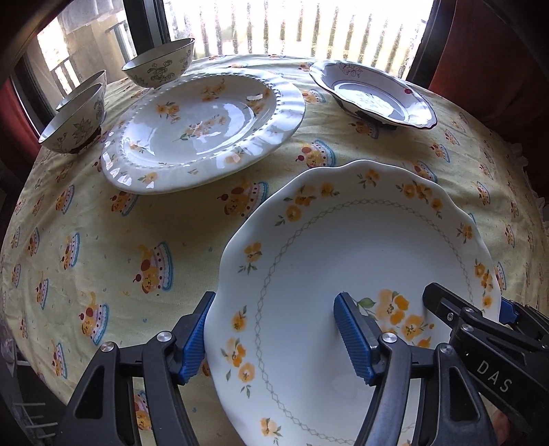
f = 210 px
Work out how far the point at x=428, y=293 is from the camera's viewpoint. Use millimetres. ~116 millimetres
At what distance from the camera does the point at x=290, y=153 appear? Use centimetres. ~17.4 centimetres
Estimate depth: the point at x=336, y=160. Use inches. ~6.8 inches
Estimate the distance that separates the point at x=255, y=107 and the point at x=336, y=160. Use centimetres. ~9.9 centimetres
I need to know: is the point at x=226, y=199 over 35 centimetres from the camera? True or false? false
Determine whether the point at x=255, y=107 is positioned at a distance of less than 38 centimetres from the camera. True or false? true
